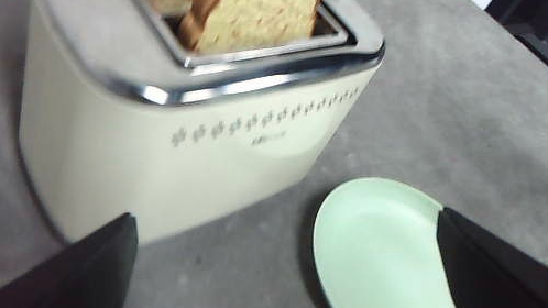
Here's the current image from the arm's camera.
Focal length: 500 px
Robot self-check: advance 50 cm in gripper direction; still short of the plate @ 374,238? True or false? False.
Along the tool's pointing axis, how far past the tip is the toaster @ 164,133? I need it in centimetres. It's 16.0 cm.
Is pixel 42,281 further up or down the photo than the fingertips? In the photo, pixel 42,281 appears further down.
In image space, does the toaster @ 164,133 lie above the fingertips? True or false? True.
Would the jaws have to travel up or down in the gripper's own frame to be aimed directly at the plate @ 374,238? You'd move down.
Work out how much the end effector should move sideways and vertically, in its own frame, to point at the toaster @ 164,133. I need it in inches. It's 2.9 in left and 1.8 in down.
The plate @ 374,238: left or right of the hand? It's right for the plate @ 374,238.
